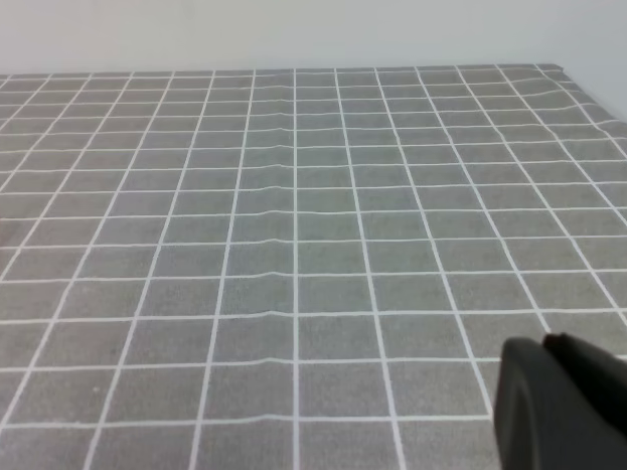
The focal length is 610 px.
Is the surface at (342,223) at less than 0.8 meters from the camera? yes
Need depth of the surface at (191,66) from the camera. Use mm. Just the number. 736
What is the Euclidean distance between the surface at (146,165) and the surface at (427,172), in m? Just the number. 0.234
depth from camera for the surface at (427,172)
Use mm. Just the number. 500
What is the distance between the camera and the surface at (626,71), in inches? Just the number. 27.8
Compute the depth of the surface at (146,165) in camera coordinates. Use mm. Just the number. 518
